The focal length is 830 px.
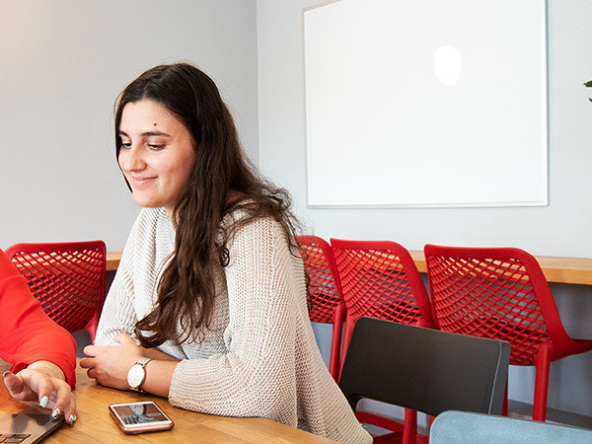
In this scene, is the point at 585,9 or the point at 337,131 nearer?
the point at 585,9

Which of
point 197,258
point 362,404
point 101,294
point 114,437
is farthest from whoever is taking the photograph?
point 362,404

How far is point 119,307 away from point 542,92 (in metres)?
2.53

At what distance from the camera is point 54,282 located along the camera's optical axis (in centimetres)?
308

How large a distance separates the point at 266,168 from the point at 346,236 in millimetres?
725

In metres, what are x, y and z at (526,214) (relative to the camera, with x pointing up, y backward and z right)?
(0.03, -3.60, 0.99)

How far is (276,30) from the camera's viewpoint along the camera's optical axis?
187 inches

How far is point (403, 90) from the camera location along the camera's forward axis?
13.4 ft

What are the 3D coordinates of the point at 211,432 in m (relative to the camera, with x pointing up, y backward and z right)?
(-0.27, -1.07, -0.11)

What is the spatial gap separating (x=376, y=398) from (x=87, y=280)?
1.86 metres

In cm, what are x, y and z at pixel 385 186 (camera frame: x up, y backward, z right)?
(18, -416, 45)

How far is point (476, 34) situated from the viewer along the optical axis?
3.74 meters

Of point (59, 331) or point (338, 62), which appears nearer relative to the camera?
point (59, 331)

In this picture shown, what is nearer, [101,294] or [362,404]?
[101,294]

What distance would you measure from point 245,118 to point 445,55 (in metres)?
1.39

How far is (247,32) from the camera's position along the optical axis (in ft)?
15.9

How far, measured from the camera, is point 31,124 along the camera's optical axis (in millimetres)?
3936

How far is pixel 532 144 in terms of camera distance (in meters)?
3.55

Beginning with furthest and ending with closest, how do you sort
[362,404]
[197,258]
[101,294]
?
[362,404] > [101,294] > [197,258]

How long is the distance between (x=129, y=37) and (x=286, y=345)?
11.1ft

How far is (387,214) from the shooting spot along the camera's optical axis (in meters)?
4.18

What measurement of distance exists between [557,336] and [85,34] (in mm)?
2738

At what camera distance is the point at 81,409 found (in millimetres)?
1173
